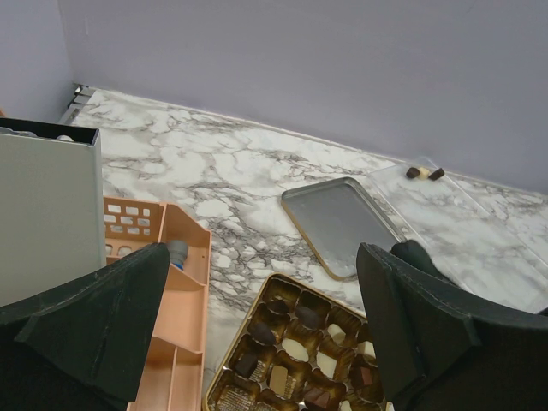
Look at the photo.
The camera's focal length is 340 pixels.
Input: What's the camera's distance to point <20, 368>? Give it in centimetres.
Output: Approx. 6.3 cm
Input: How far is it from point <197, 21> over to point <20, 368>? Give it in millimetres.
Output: Approx. 641 mm
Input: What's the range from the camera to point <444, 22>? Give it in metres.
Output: Approx. 0.582 m
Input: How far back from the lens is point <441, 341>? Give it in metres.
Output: Approx. 0.075 m
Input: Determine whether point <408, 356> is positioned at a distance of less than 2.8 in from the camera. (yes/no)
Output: No
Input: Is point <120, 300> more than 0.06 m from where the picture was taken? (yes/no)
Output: Yes
